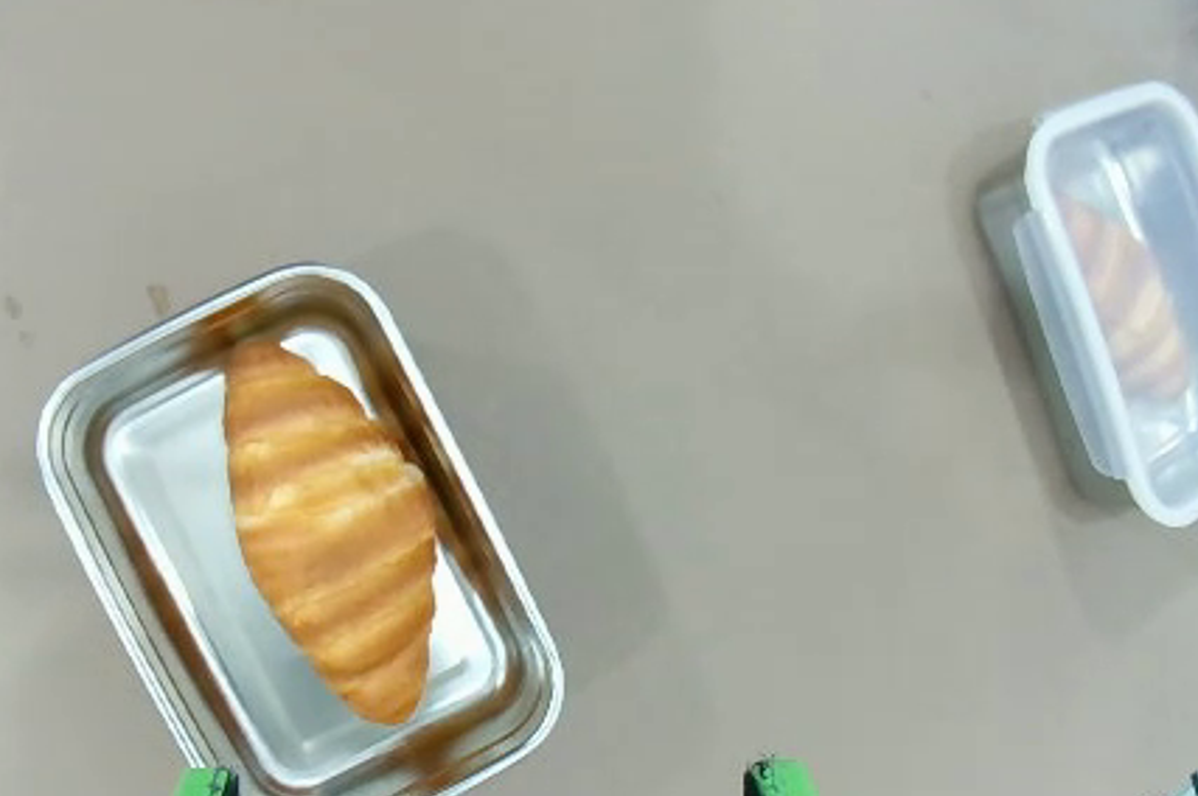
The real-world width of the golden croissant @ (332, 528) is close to 7.1 cm.
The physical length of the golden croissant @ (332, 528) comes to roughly 12.1 cm.
